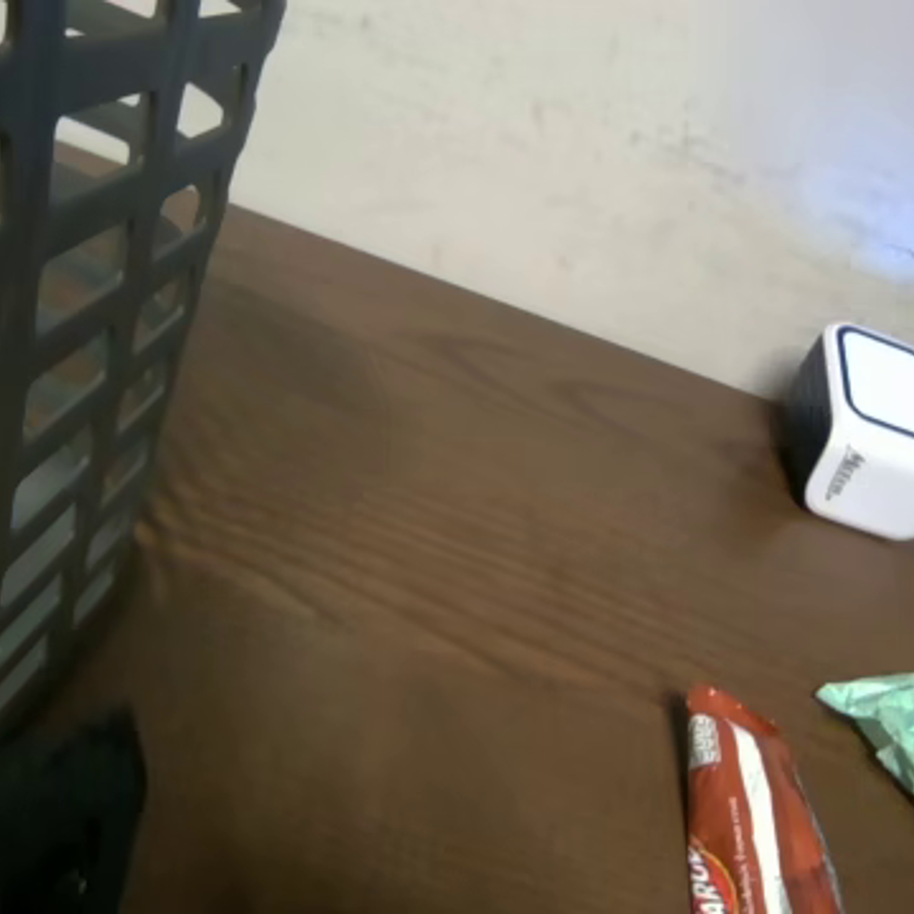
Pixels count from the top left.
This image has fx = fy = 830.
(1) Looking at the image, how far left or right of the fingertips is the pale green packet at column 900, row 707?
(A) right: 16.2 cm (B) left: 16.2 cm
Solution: A
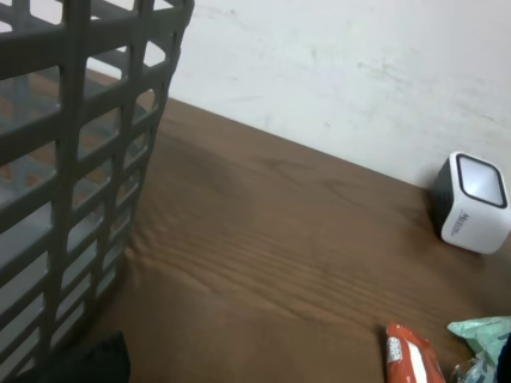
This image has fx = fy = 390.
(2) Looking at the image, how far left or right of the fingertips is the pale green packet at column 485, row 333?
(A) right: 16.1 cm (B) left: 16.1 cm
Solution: A
